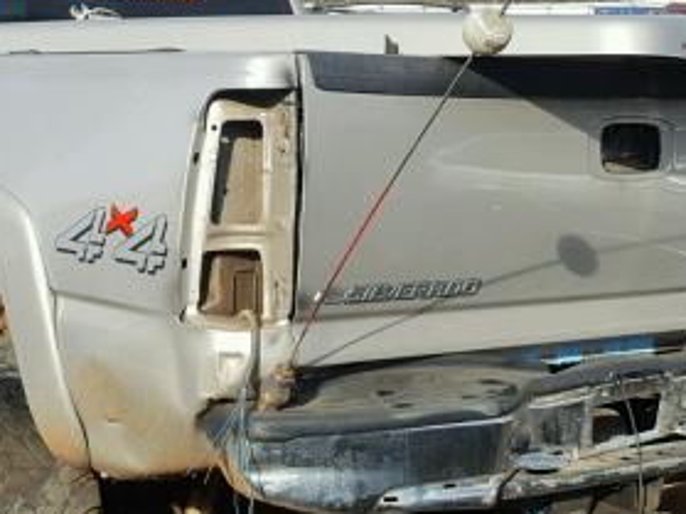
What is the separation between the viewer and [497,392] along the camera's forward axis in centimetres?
301

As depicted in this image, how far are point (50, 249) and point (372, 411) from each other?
0.82m

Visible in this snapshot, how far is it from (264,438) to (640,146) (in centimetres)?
122

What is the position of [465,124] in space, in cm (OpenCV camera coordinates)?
(26, -28, 308)

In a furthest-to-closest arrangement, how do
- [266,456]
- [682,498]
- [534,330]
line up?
[682,498]
[534,330]
[266,456]

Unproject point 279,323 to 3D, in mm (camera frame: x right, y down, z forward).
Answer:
(-130, 134, 2866)

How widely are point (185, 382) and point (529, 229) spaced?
34.6 inches

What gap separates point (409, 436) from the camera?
282 centimetres

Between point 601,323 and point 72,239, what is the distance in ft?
4.15

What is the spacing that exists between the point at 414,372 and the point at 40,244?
88 centimetres

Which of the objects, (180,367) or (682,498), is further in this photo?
(682,498)

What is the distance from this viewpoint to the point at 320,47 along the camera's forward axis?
9.94ft

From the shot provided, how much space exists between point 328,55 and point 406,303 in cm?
58

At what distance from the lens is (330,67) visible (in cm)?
286

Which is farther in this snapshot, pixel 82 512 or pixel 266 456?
pixel 82 512

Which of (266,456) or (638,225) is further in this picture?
(638,225)

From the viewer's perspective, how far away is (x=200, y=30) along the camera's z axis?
325cm

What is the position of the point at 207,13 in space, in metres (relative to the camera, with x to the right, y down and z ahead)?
(-0.49, -0.89, 5.16)

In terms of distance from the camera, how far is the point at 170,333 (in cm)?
285

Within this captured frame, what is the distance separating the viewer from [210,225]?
284 cm

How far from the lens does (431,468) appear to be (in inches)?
113

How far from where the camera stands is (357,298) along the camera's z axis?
9.80 feet

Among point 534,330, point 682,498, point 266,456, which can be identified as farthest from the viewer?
point 682,498
